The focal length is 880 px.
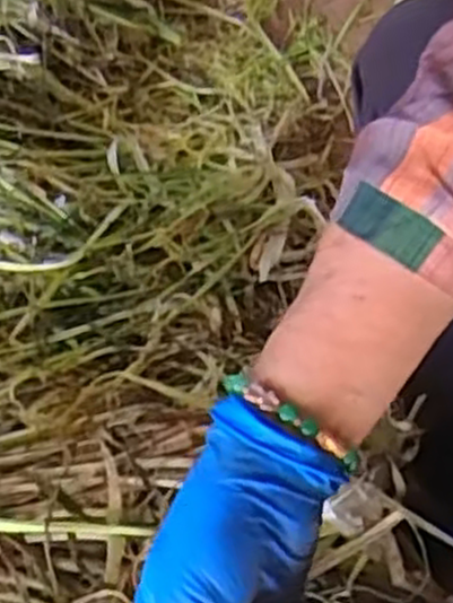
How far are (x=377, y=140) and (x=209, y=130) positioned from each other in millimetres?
660

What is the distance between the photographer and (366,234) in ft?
1.209

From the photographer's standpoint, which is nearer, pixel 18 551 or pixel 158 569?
pixel 158 569

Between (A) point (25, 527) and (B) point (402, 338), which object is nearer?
(B) point (402, 338)

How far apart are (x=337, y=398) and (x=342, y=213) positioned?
3.19 inches

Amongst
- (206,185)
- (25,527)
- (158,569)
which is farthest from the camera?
(206,185)

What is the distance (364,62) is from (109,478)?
11.93 inches

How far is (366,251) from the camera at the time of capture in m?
0.365

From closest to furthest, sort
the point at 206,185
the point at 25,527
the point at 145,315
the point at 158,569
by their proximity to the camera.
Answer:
the point at 158,569, the point at 25,527, the point at 145,315, the point at 206,185

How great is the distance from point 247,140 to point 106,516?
1.930 feet

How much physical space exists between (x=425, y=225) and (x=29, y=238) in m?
0.562

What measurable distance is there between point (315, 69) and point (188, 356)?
50.8cm

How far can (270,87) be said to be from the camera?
3.496 ft

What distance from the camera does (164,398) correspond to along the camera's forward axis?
22.65 inches

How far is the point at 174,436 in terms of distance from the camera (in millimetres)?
522

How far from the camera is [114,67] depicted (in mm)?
1071

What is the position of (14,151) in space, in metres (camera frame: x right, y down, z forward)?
(-0.220, -0.156, 0.933)

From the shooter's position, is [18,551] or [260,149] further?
[260,149]

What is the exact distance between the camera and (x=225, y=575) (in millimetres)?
333

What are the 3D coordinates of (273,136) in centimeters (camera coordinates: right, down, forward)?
(5.6, -19.3, 101.5)

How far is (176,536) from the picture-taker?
34.8cm

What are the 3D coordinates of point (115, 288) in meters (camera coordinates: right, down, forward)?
(-0.101, -0.012, 0.815)

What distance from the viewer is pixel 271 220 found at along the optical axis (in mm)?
903
